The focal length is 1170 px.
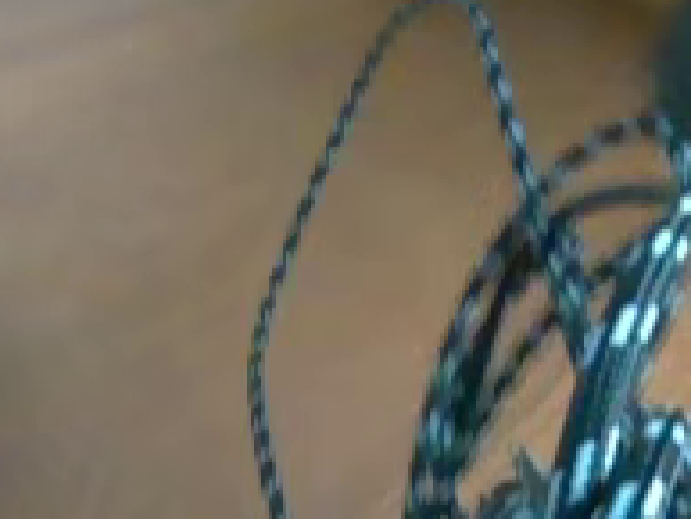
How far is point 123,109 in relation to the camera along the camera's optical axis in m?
0.57

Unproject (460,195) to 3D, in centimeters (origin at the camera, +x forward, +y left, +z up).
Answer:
(60.8, -6.1, 3.3)

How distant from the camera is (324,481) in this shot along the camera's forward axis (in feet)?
1.41

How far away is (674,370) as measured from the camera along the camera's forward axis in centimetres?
54.4

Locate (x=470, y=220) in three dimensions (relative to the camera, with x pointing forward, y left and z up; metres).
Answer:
(0.593, -0.064, 0.020)

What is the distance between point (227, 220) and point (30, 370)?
12.7 centimetres

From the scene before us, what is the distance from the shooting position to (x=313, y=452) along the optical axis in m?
0.44

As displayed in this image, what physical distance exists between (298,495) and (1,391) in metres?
0.10

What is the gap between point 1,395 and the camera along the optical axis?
1.364ft

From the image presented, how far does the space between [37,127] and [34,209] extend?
5.8cm

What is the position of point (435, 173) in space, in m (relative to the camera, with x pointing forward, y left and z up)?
(0.616, -0.048, 0.045)

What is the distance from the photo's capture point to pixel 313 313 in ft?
1.63

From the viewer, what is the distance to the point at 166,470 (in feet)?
1.35

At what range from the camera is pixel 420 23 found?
2.497 ft

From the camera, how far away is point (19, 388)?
420 mm
